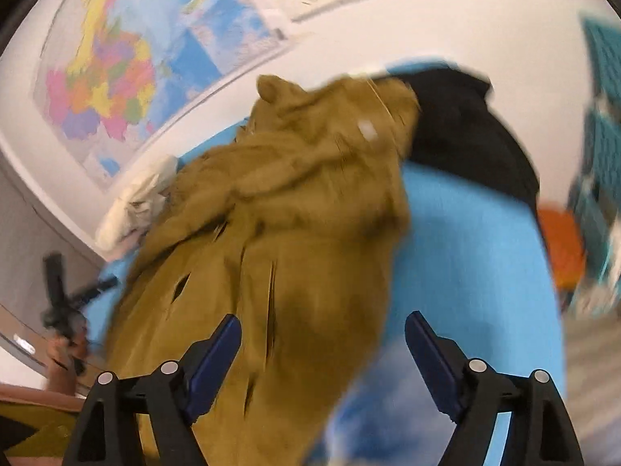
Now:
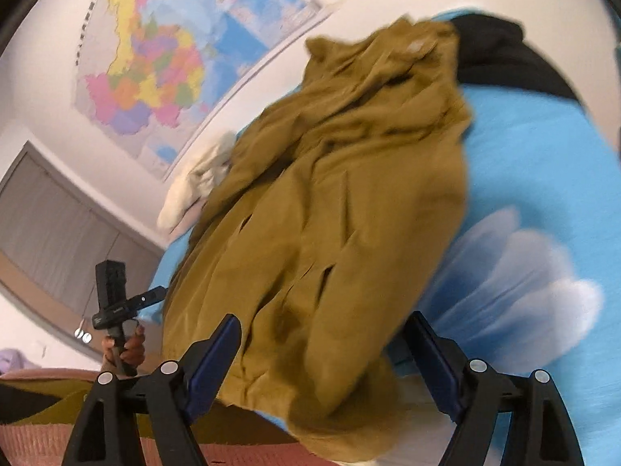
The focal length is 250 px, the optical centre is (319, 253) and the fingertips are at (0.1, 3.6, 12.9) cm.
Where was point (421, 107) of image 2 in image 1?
[358, 208]
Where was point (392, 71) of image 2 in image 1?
[335, 156]
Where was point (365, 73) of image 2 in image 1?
[311, 139]
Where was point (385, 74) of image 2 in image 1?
[327, 159]
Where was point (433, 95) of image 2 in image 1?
[374, 194]
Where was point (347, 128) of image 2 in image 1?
[279, 212]
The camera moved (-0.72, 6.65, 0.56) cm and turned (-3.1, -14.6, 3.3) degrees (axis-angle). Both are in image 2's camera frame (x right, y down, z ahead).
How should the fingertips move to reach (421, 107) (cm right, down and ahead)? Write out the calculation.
In image 1: (358, 208)
Lens distortion: too large to triangulate
Depth: about 15.4 cm
Right of the camera: about 7.7 cm
Down from the camera: about -11.0 cm
Offset = (right, down, depth) - fingertips = (7.7, -11.0, 15.4) - (0.1, 3.6, 12.9) = (7.6, -14.6, 2.5) cm
Between the fingers? no
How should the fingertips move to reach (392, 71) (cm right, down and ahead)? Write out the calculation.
In image 1: (335, 156)
Lens distortion: too large to triangulate
Depth: about 18.1 cm
Right of the camera: about 6.8 cm
Down from the camera: about -17.1 cm
Offset = (right, down, depth) - fingertips = (6.8, -17.1, 18.1) - (0.1, 3.6, 12.9) = (6.7, -20.7, 5.2) cm
Between the fingers? no
